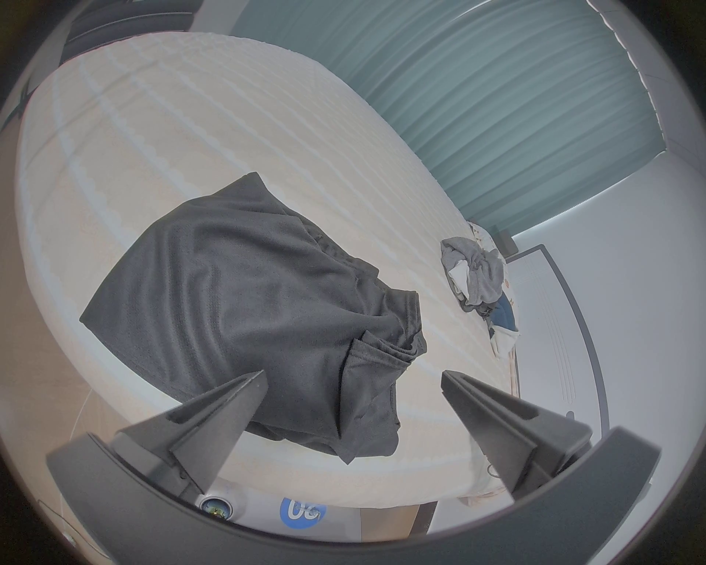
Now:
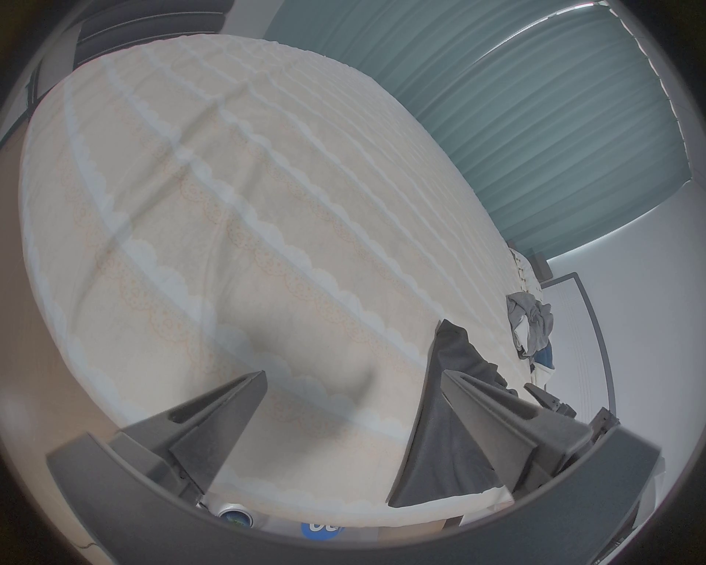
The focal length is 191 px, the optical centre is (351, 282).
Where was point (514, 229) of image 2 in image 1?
[475, 205]
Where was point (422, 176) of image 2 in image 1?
[319, 110]
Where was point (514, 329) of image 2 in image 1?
[448, 272]
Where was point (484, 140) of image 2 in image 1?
[437, 114]
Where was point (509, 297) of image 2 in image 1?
[444, 242]
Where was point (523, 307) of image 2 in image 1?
[461, 251]
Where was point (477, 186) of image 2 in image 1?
[433, 161]
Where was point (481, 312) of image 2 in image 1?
[367, 219]
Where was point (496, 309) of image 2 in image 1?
[413, 238]
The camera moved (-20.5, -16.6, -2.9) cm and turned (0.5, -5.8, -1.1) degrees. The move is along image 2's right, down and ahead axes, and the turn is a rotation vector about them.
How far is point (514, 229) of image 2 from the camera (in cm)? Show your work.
In image 1: (475, 205)
Lens distortion: too large to triangulate
Depth ≈ 133.4 cm
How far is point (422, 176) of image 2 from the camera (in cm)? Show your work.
In image 1: (319, 110)
Lens distortion: too large to triangulate
Depth ≈ 41.2 cm
